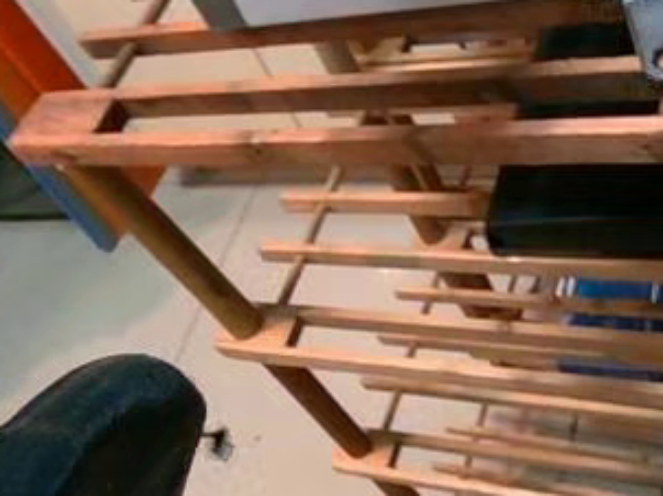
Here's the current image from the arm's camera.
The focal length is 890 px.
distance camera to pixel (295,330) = 0.60 metres
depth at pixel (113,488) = 0.08 metres
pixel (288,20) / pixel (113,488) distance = 0.33 metres
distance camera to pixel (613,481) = 0.75 metres
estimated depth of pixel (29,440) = 0.08 metres
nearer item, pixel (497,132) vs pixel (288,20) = pixel (497,132)
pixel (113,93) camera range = 0.44 metres
